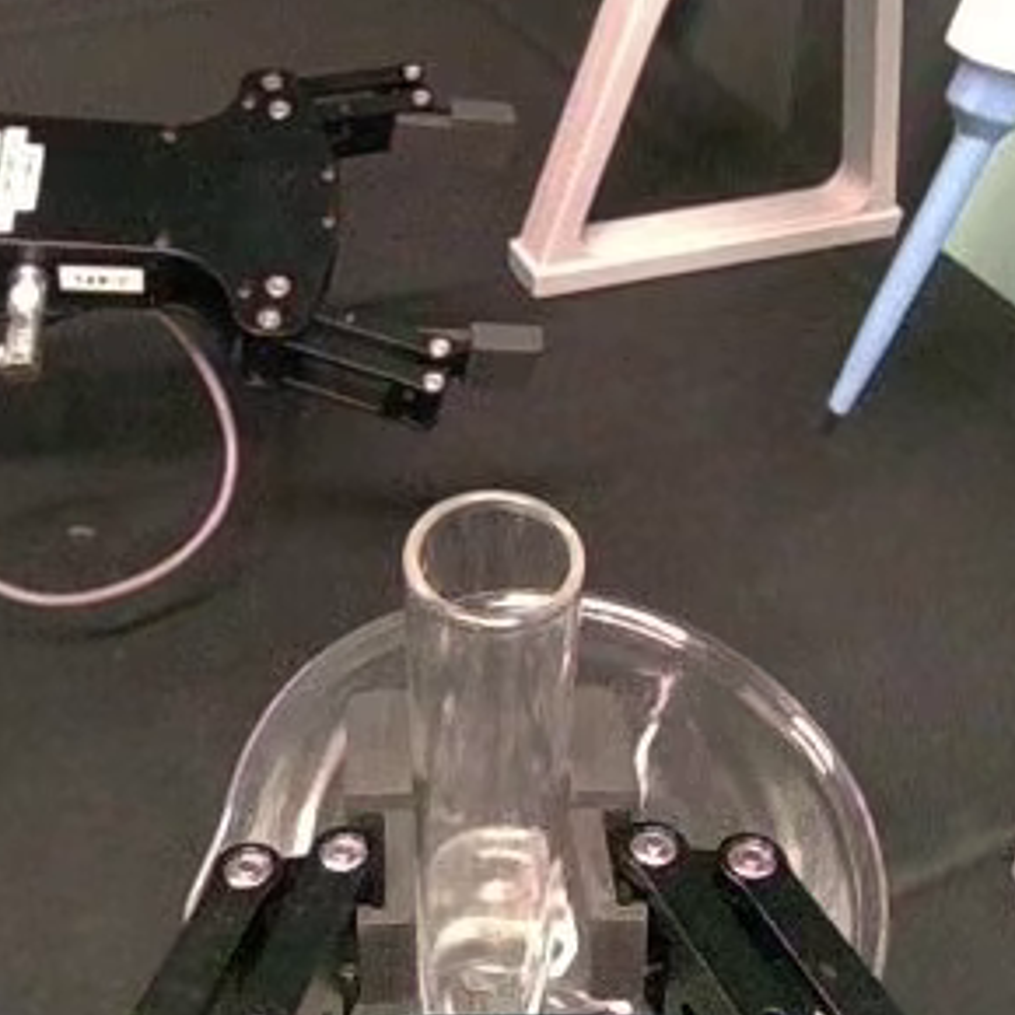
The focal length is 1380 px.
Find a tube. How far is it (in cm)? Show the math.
Position in the image: (495, 558)
Edge pixels: (414, 752), (568, 752)
Apparent size = 568 − 414 = 154 px
Physical size ≈ 1.7 cm
Depth = focal length × physical size ÷ apparent size = 1380 × 1.7 ÷ 154 = 15.2 cm
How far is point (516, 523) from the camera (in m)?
0.15
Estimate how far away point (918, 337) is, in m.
0.51
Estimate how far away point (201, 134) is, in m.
0.36
